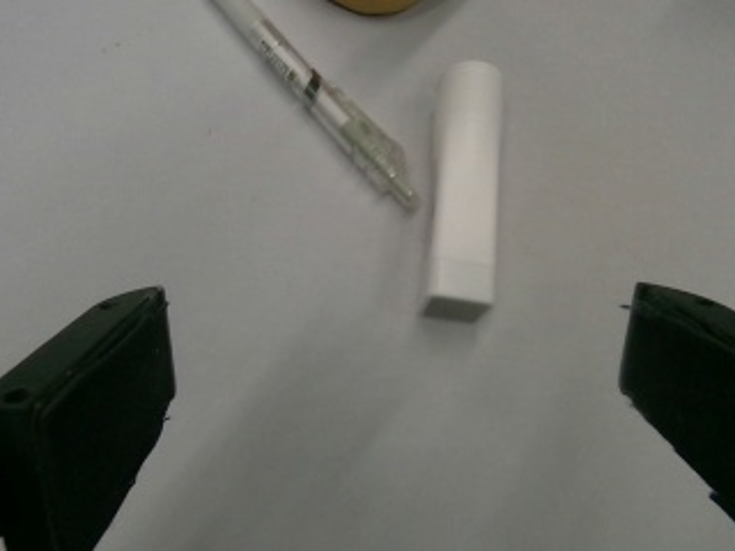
**Question:** Need depth of point x=203, y=113 from the camera. Answer in inches.
**Answer:** Point x=203, y=113 appears at a camera distance of 7.3 inches.

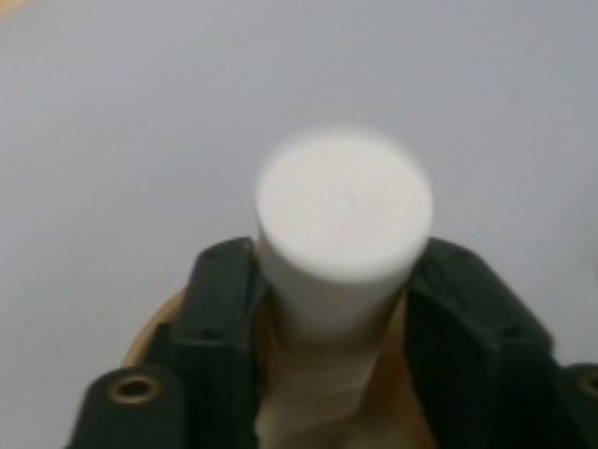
**Question:** Need depth of point x=130, y=424 from the camera. Answer in inches.
**Answer:** Point x=130, y=424 appears at a camera distance of 2.4 inches.

